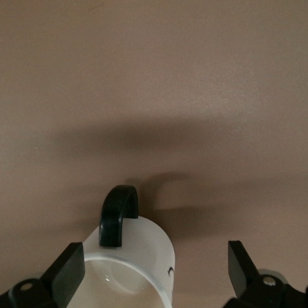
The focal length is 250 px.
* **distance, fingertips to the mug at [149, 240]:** 5 cm
